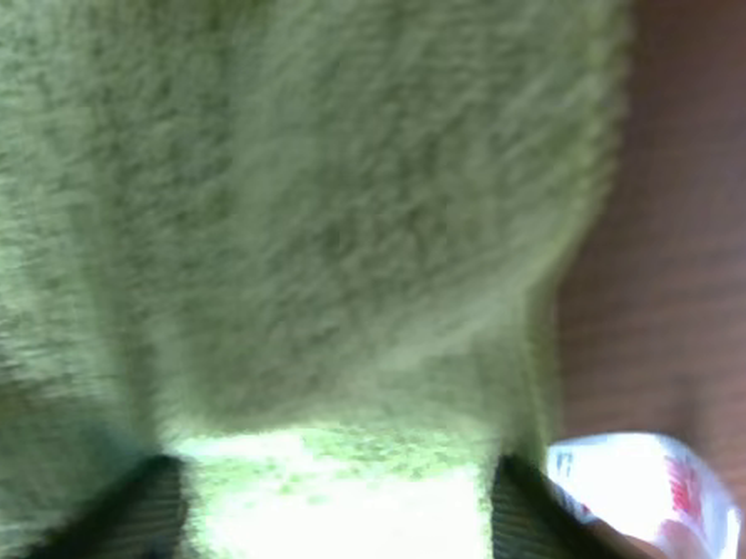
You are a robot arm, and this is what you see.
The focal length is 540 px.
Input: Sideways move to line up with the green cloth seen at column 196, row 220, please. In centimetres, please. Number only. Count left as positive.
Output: +1.8
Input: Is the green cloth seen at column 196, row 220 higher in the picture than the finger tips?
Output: yes
